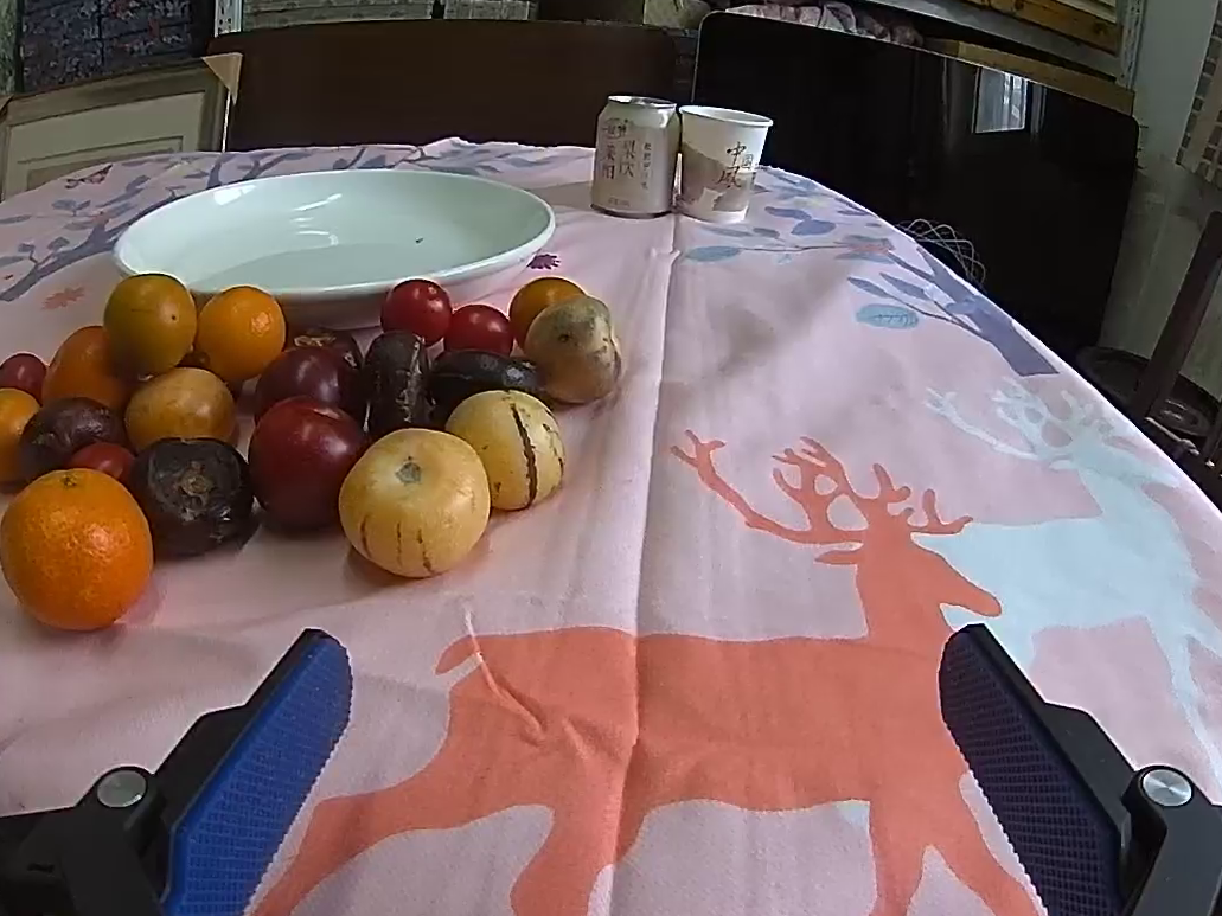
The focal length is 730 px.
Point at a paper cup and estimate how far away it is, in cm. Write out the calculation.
Location: (724, 142)
Endpoints: (682, 159), (756, 170)
Span in pixels = sqrt((756 - 682)^2 + (170 - 159)^2) = 75 px
Physical span: about 5.7 cm
Distance = focal length * physical span / span in pixels = 730 * 5.7 / 75 = 55.5 cm
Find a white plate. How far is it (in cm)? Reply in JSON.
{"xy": [322, 238], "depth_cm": 42.6}
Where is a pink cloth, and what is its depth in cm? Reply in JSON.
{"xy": [645, 783], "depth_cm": 14.2}
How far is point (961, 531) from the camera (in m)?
0.236
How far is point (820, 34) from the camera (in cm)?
111.5
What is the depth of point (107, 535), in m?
0.149
